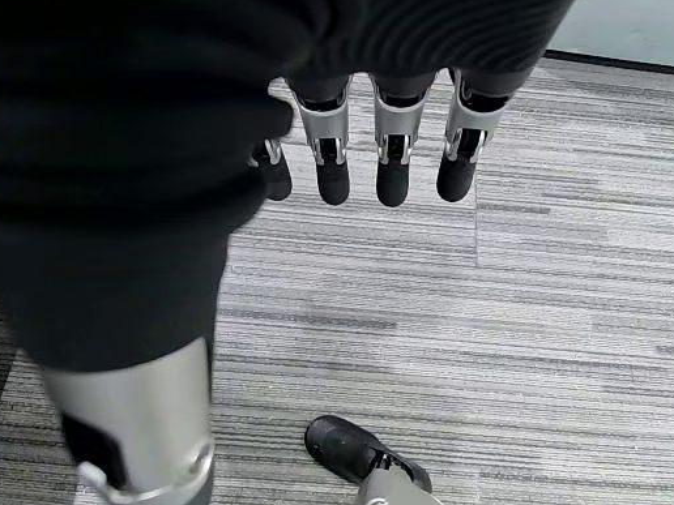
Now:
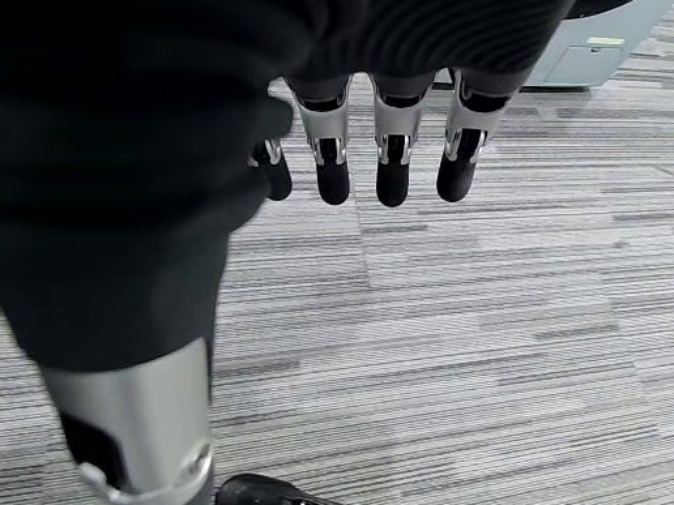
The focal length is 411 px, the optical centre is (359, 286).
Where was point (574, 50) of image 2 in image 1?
out of view
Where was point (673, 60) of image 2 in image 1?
out of view
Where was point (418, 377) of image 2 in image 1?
[515, 364]
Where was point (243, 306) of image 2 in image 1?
[351, 261]
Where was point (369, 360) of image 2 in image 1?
[465, 337]
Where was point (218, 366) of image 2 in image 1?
[321, 312]
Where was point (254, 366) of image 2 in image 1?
[353, 319]
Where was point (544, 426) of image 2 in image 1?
[648, 444]
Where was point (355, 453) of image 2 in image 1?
[439, 423]
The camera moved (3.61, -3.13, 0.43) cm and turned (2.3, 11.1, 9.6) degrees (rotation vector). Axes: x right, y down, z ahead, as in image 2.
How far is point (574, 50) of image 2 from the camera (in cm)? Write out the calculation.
Match in image 1: out of view, so can't triangulate
Estimated depth ≈ 83.7 cm
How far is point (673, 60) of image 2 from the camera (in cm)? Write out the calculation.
Match in image 1: out of view, so can't triangulate
Estimated depth ≈ 106.2 cm
